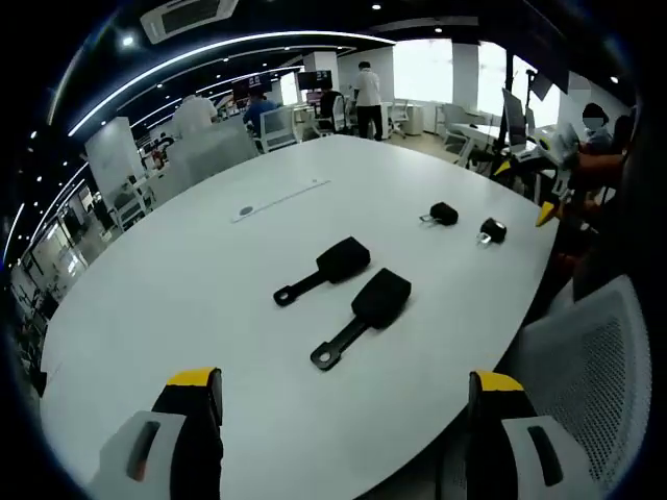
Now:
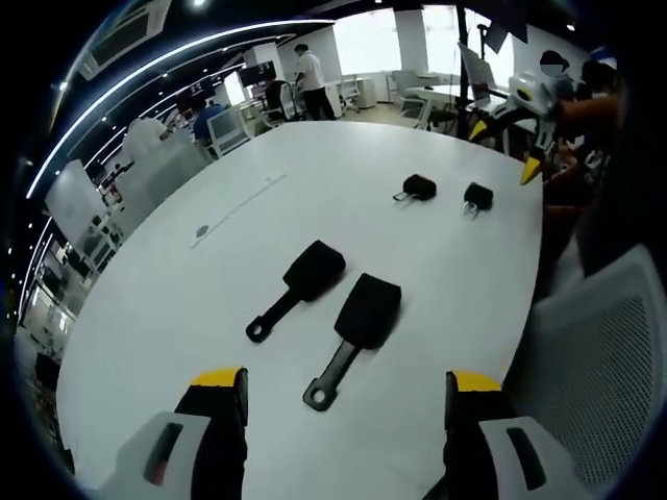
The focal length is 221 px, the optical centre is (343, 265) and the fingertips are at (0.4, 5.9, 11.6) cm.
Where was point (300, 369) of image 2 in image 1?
[314, 333]
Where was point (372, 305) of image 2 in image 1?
[386, 293]
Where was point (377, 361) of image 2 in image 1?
[381, 340]
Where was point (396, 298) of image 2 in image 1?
[406, 292]
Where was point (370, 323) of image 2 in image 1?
[380, 308]
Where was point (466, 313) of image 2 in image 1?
[463, 318]
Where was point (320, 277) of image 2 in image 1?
[347, 265]
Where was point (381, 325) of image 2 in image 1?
[390, 311]
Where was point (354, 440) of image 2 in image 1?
[347, 401]
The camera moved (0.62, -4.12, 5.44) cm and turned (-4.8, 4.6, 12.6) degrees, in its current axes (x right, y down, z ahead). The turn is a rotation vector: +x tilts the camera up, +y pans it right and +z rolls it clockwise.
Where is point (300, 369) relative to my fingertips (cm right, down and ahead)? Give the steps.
Same point in image 1: (314, 333)
Lens distortion: too large to triangulate
Depth by eye ≈ 22.4 cm
Right of the camera ≈ -4.8 cm
Down from the camera ≈ 11.6 cm
From the fingertips = (right, down, depth) − fingertips = (-4.8, 11.6, 22.4) − (0.4, 5.9, 11.6) = (-5.2, 5.7, 10.8) cm
Between the fingers? no
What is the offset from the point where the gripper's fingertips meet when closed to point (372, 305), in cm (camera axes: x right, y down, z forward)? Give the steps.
Same point in image 1: (386, 293)
Lens distortion: small
With the camera's turn undone = (386, 293) rotated by (4.8, -4.6, -12.6) degrees = (371, 266)
Parallax in y = 266 − 305 = -39 px
Pixels from centre = 266 − 265 = 1 px
Depth = (focal length × move down − pixels from centre × move ahead) / parallax = (221 × (-4.12) − 1 × 5.44) / (-39) = (-910.52 − 5.44) / (-39) = -915.96 / (-39) = 23.5 cm
Right of the camera = (x − centre x) × depth / focal length = (372 − 343) × 23.5 / 221 = 3.1 cm
Down from the camera = (y − centre y) × depth / focal length = (305 − 265) × 23.5 / 221 = 4.3 cm
From the fingertips = (right, down, depth) − fingertips = (3.1, 4.3, 23.5) − (0.4, 5.9, 11.6) = (2.7, -1.6, 11.9) cm
Between the fingers? no
